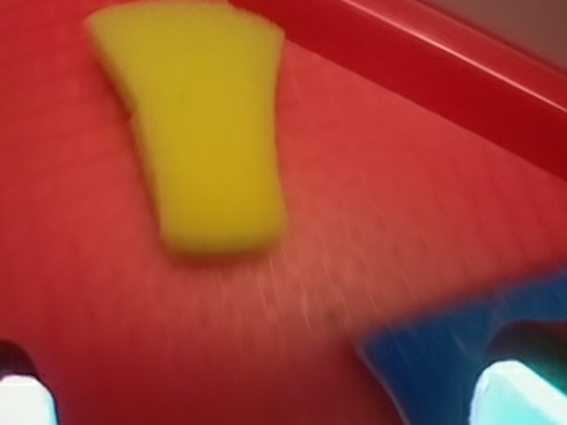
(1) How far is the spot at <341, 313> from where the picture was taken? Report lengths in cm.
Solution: 16 centimeters or so.
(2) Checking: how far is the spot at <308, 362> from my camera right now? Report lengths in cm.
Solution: Close to 15 centimeters.
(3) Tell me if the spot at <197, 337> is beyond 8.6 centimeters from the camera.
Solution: yes
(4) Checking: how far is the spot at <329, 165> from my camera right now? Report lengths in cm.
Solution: It's 17 centimeters away.
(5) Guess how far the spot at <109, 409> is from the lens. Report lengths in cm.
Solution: The spot at <109, 409> sits about 14 centimeters away.
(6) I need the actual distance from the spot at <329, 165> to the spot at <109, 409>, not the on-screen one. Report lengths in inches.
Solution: It's about 4 inches.
